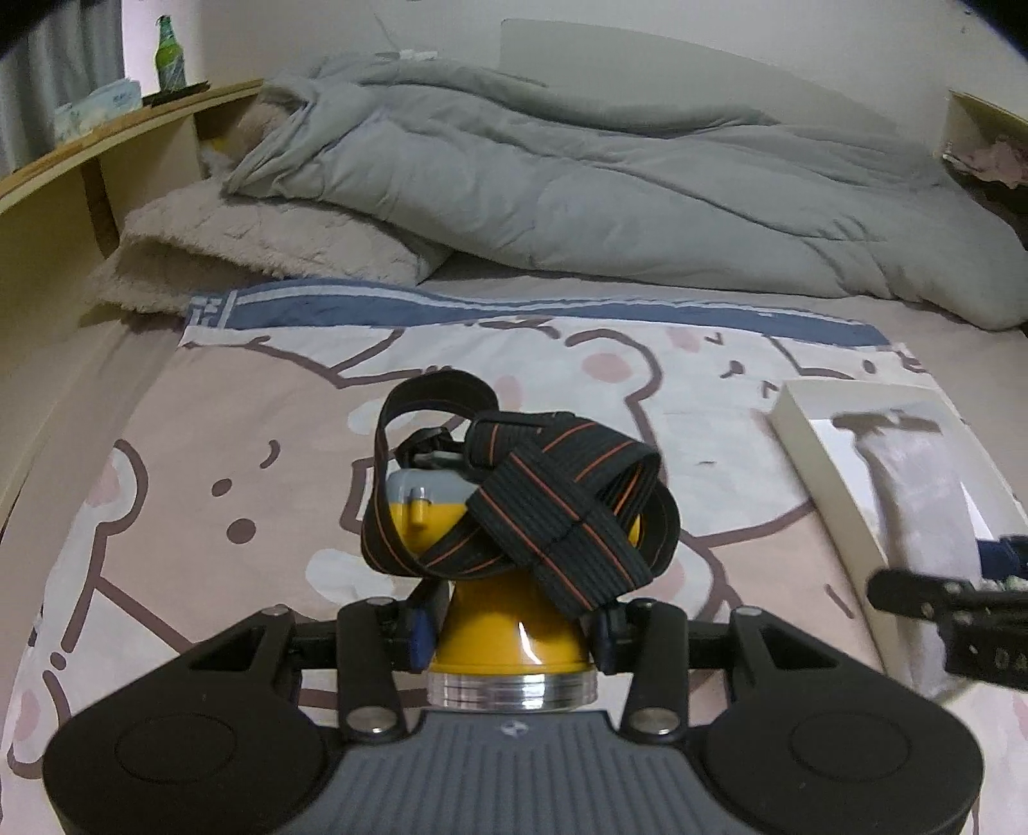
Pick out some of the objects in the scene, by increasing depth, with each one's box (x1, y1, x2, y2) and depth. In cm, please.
1. white open box: [770, 378, 1028, 681]; 42.4 cm
2. beige fluffy pillow: [93, 179, 452, 312]; 42.9 cm
3. gray blanket: [227, 55, 1028, 330]; 56.6 cm

